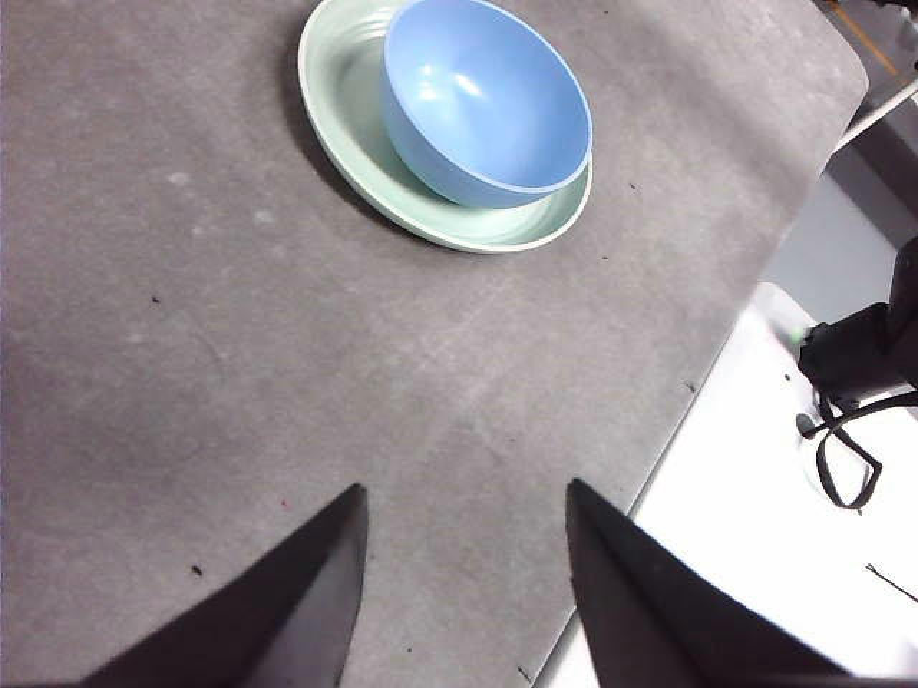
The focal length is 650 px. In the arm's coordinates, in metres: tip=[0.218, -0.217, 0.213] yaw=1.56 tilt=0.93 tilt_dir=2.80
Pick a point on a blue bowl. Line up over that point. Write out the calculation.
Blue bowl: at (485, 113)
Going straight down, the gripper lands at: (295, 619)
Gap right in the image ≈ 0.086 m
Gap up in the image ≈ 0.321 m
Image right, in the arm's axes = (cos(yaw), sin(yaw)) = (cos(1.56), sin(1.56)) = (0.011, 1.000)
Image up, in the arm's axes = (-sin(yaw), cos(yaw)) = (-1.000, 0.011)
Move = gap right × image right + gap up × image up = 0.086 × (0.011, 1.000) + 0.321 × (-1.000, 0.011) = (-0.320, 0.090) m
Goal = tip + move = (0.218, -0.217) + (-0.320, 0.090) = (-0.102, -0.127) m
Length of the move = √((-0.320)² + 0.090²) = 0.332 m
Lined up already (within 0.02 m)? 0.332 ≥ 0.02, so no
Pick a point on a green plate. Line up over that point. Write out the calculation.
Green plate: at (342, 36)
Going straight down, the gripper lands at: (295, 619)
Gap right in the image ≈ -0.018 m, ignoring height (the point only appears right of the landing spot because of the viewpoint)
Gap up in the image ≈ 0.330 m
Image right, in the arm's axes = (cos(yaw), sin(yaw)) = (cos(1.56), sin(1.56)) = (0.011, 1.000)
Image up, in the arm's axes = (-sin(yaw), cos(yaw)) = (-1.000, 0.011)
Move = gap right × image right + gap up × image up = -0.018 × (0.011, 1.000) + 0.330 × (-1.000, 0.011) = (-0.330, -0.014) m
Goal = tip + move = (0.218, -0.217) + (-0.330, -0.014) = (-0.112, -0.231) m
Length of the move = √((-0.330)² + (-0.014)²) = 0.330 m
Lined up already (within 0.02 m)? 0.330 ≥ 0.02, so no
